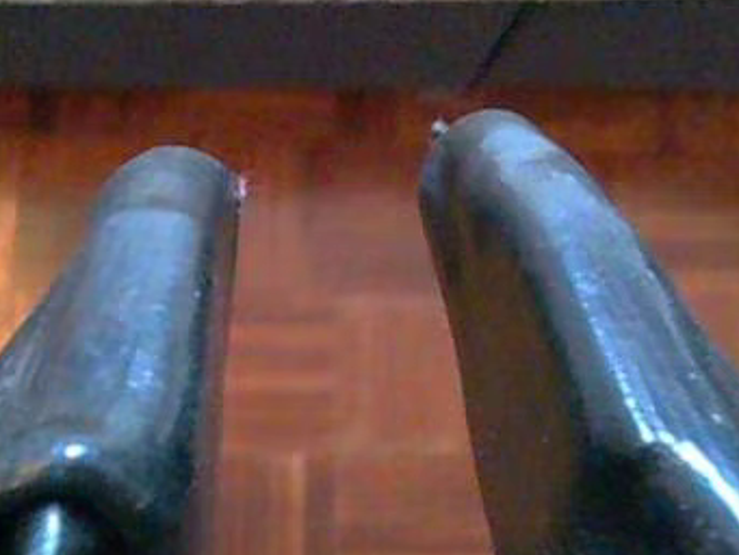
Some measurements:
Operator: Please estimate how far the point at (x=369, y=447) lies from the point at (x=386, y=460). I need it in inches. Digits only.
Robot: 0.7
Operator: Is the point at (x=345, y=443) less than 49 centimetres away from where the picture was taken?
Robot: no
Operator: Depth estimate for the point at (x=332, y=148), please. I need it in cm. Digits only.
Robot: 78.2
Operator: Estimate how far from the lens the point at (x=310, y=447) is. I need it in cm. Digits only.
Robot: 73.8
